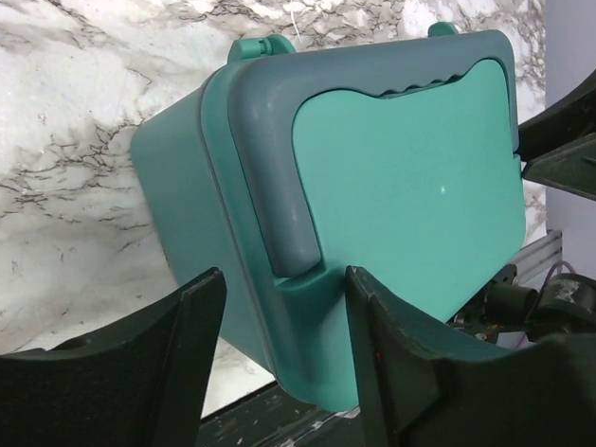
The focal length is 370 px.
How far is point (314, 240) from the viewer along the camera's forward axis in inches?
5.46

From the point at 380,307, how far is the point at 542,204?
72.5 cm

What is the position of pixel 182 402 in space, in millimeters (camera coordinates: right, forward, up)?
(-30, 96, -47)

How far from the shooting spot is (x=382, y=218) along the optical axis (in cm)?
16.0

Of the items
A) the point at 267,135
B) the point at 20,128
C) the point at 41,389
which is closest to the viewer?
the point at 41,389

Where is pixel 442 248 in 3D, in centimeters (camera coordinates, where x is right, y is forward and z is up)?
(7.5, 19.1, -1.3)

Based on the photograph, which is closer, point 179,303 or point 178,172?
point 179,303

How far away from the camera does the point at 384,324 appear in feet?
0.285

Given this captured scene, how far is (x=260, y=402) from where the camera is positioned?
31.5cm

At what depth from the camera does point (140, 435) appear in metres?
0.073

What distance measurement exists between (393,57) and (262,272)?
10.8 centimetres

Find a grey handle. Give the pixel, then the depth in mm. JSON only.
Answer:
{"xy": [271, 166], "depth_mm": 128}

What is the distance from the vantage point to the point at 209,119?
130 mm

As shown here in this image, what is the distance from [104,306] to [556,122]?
0.346 meters

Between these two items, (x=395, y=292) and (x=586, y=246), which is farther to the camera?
(x=586, y=246)

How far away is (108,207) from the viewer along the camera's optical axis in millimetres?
235

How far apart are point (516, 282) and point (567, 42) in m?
0.435

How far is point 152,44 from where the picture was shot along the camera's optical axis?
0.806 feet
